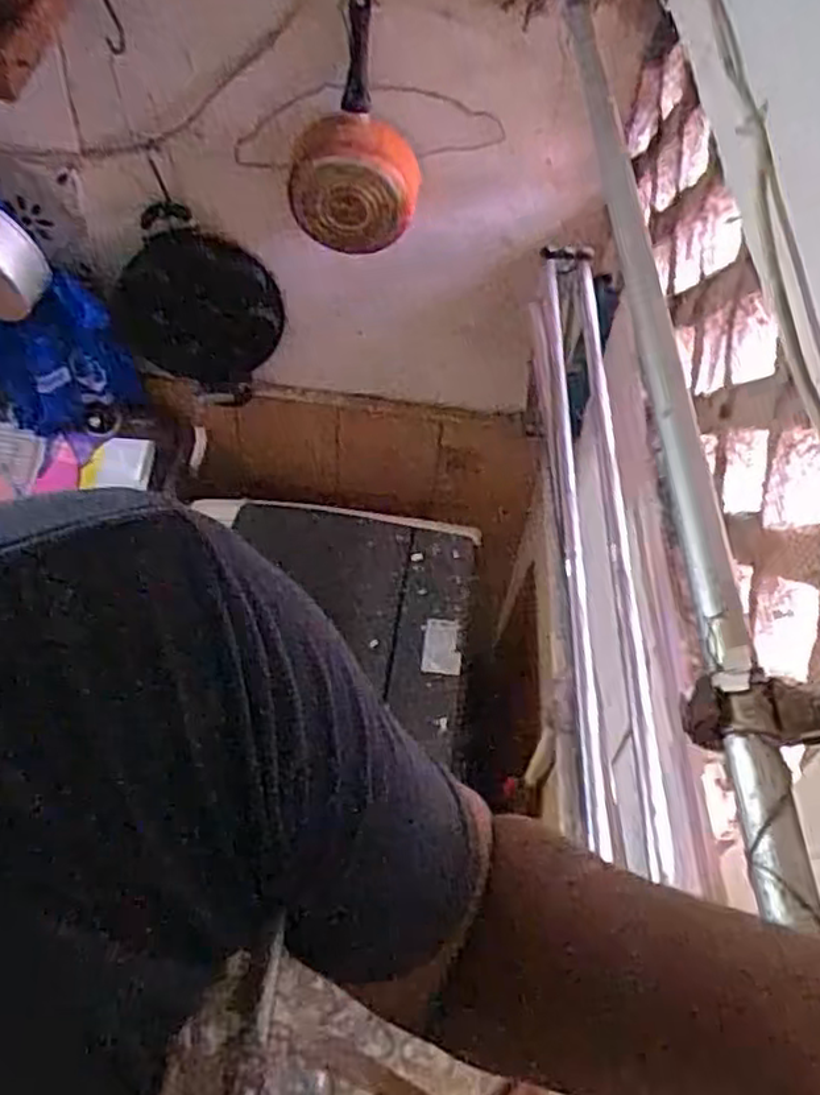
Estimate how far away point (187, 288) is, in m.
1.44
